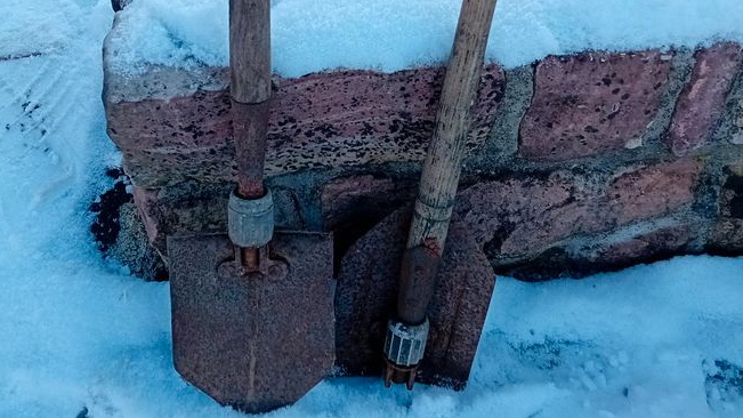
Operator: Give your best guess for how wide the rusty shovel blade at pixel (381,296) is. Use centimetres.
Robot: Something like 14.7 cm.
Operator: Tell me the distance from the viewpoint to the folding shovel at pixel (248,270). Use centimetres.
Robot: 112.7 cm from the camera.
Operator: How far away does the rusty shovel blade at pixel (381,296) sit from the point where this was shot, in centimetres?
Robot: 117.2 cm.
